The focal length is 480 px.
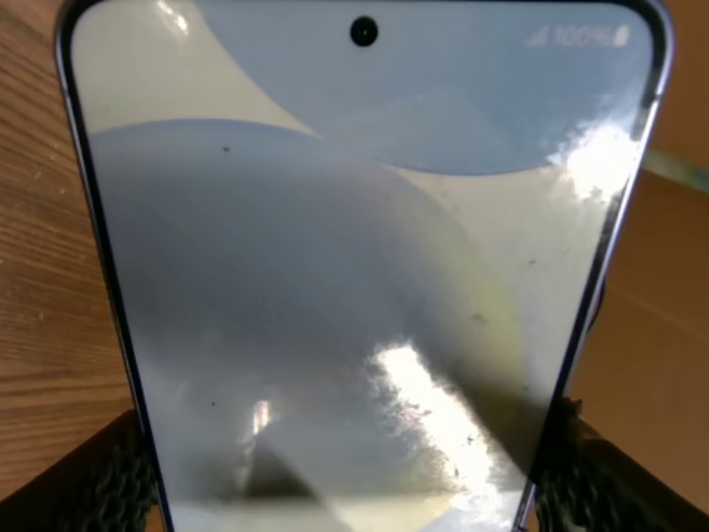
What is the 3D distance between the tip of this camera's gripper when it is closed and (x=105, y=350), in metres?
0.23

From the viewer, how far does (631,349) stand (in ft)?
2.76

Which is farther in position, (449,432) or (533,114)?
(449,432)

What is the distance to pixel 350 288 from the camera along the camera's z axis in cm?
7.2

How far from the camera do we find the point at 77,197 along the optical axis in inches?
8.69

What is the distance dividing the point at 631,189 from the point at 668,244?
0.95 meters

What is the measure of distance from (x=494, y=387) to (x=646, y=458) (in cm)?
87.9

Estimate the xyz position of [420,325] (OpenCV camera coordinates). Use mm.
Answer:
(10, 9, 75)

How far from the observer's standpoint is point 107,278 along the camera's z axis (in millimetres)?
71

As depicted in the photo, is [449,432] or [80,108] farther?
[449,432]

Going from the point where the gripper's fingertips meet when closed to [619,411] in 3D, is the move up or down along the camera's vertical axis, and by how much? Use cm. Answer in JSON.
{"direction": "down", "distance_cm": 20.9}

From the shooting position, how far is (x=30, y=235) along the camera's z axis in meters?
0.21

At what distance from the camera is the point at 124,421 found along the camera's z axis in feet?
0.28

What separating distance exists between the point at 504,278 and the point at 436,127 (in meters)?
0.03

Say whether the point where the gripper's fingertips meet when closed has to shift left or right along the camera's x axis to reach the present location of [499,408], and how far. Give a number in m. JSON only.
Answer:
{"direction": "right", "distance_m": 0.031}

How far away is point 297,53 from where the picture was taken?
0.06m

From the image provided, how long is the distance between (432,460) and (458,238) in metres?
0.04

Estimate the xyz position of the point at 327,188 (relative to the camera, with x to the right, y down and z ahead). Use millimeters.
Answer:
(-4, -11, 66)

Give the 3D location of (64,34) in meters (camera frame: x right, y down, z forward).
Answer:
(-0.035, -0.028, 0.056)

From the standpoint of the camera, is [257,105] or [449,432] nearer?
[257,105]

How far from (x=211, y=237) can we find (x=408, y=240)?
2.8 centimetres

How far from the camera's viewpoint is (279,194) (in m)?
0.07

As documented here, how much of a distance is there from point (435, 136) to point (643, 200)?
0.99m

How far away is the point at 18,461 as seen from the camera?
0.27 metres

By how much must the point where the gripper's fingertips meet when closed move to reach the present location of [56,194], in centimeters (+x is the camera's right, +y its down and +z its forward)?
(-13.1, -6.7, 11.8)
